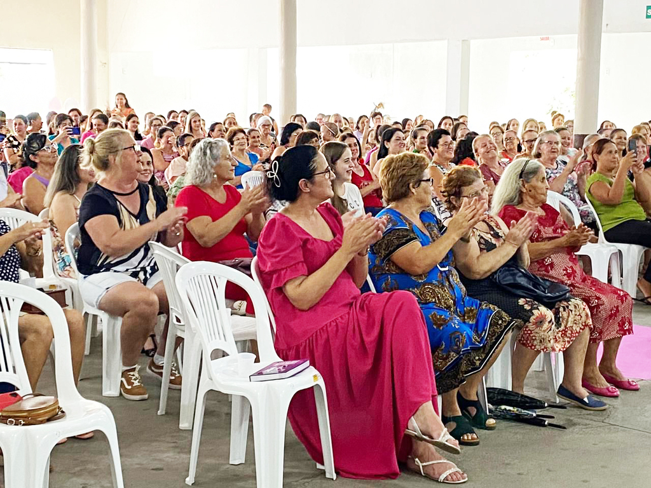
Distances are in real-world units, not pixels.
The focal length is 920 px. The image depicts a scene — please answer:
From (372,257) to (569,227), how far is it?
79.2 inches

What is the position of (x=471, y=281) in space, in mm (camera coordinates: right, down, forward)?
(615, 157, 3887)

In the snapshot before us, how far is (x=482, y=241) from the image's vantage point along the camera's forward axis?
3.87 m

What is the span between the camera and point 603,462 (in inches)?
128

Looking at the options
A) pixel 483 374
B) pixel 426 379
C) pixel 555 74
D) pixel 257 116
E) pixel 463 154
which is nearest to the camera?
pixel 426 379

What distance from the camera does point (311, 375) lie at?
9.60 ft

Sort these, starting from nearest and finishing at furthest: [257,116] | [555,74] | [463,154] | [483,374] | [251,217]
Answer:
[483,374]
[251,217]
[463,154]
[257,116]
[555,74]

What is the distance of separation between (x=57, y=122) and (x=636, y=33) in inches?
310

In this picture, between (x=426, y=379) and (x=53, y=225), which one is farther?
(x=53, y=225)

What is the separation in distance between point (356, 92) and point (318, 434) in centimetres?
1291

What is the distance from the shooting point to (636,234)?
6234 mm

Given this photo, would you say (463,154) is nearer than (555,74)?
Yes

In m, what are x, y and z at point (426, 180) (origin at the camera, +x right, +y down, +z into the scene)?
(0.39, -0.24, 3.54)

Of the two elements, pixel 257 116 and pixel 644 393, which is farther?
pixel 257 116

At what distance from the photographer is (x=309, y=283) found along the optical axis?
3.07 m

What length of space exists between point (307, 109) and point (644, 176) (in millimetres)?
10314

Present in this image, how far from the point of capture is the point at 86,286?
3.99m

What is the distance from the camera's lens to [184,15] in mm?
16281

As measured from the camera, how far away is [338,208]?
4.52m

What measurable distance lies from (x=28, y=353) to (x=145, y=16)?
14736mm

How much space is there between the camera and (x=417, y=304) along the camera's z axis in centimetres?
303

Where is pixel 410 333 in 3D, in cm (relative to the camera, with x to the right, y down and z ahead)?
(28, 29, 300)

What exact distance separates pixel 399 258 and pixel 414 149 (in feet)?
14.4
